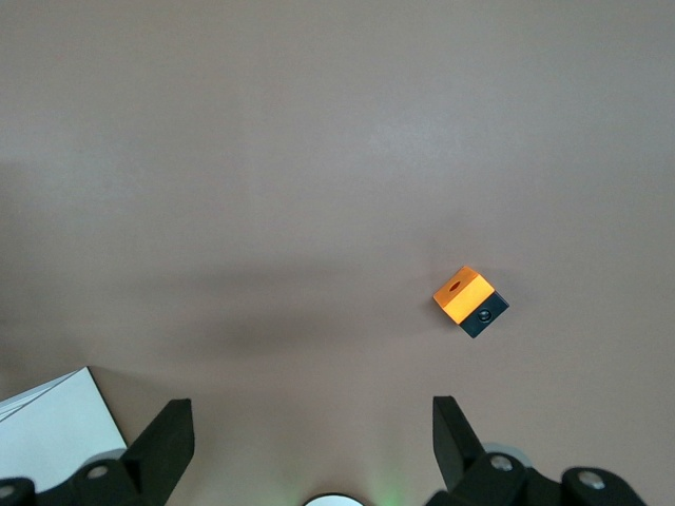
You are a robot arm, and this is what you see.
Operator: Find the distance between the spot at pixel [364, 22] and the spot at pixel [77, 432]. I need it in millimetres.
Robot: 745mm
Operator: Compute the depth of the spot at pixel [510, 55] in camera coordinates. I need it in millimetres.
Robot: 595mm
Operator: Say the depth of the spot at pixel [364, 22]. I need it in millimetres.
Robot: 593mm
